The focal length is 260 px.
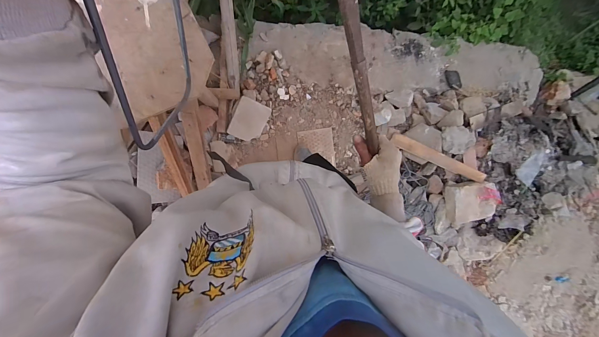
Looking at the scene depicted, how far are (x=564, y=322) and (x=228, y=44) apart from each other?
2.83 metres

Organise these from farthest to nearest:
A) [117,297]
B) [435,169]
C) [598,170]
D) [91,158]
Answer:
[598,170] > [435,169] > [91,158] > [117,297]

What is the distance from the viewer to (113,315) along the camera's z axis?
14.4 cm

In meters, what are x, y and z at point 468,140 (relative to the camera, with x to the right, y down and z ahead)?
(0.941, -0.153, 1.469)

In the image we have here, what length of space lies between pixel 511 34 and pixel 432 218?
4.401 ft

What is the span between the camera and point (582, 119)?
181.4cm

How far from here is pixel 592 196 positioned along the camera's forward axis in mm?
1738

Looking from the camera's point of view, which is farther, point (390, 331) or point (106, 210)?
point (106, 210)

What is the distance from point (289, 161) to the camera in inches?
19.81

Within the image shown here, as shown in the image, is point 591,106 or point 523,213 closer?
point 523,213

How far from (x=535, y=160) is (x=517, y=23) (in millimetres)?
905

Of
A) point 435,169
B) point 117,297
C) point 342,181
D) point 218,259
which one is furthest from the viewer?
point 435,169

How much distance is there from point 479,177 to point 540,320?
4.147 ft

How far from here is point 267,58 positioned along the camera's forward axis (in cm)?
135.4

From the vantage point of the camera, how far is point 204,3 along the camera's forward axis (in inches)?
55.08

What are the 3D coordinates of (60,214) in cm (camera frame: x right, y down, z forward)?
(-19.5, 3.7, 21.5)

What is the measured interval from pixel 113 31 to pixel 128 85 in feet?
0.28

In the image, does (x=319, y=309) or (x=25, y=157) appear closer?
(x=319, y=309)

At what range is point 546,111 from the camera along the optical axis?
176.1 cm

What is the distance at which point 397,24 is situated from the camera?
1.85m

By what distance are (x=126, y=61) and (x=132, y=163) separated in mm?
921

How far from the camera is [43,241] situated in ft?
0.61

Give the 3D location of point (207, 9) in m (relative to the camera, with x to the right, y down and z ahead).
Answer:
(-0.483, -0.838, 1.391)
